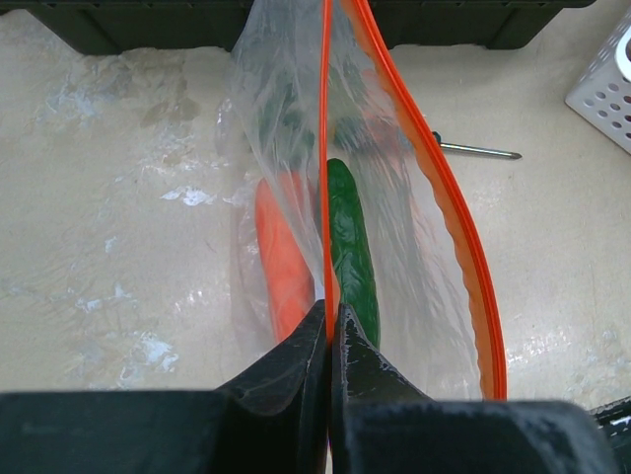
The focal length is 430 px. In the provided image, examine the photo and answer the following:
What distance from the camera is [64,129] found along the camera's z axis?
0.357 meters

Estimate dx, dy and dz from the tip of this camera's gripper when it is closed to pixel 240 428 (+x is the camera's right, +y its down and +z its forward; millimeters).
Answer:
(-14, -7, -108)

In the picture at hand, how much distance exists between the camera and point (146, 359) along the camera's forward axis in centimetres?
33.7

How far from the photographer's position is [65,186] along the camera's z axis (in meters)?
0.352

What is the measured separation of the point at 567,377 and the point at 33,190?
0.454 meters

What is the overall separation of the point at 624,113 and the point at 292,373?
0.353 meters

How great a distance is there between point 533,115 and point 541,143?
2.6 centimetres

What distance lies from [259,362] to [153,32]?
1.055ft

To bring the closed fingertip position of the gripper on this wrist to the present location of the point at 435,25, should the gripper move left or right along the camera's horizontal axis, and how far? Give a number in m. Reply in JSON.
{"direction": "right", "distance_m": 0.086}

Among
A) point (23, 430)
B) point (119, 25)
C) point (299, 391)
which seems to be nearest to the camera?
point (23, 430)

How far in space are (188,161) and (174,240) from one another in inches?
2.53

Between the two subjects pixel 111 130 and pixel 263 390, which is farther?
pixel 111 130

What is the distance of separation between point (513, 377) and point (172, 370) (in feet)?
0.887

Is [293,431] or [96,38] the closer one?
[293,431]

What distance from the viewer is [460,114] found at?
354 millimetres

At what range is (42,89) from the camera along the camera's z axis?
0.360 meters

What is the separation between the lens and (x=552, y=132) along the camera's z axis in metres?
0.351

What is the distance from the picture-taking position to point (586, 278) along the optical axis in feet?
1.108

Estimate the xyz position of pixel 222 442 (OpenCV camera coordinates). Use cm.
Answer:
(-0.8, 1.7, 3.6)

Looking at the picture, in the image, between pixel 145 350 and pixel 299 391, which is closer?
pixel 299 391

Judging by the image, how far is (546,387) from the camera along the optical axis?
0.330m

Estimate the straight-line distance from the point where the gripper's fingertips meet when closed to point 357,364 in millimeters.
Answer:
60

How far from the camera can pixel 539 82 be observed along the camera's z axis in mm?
356

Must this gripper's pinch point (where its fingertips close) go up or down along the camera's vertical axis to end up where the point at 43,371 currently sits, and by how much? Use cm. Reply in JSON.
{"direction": "down", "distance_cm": 7.6}

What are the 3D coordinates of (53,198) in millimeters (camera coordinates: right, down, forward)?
(-203, -30, 351)

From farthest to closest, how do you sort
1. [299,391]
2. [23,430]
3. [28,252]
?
[28,252] → [299,391] → [23,430]

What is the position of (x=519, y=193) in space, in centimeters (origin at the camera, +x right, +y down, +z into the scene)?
(17.3, -3.7, 34.6)
